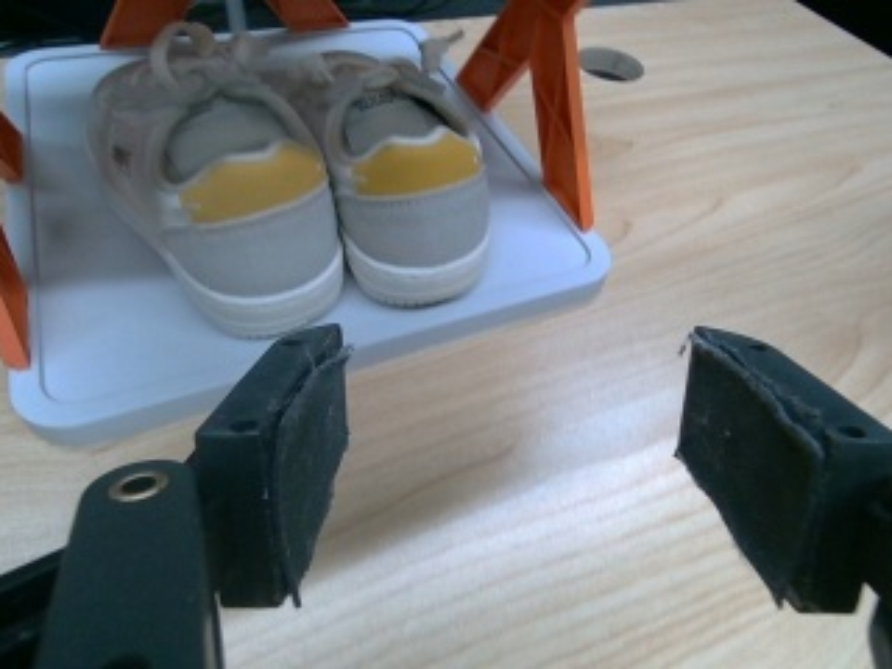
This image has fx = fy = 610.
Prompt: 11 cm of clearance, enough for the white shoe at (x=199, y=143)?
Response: Yes.

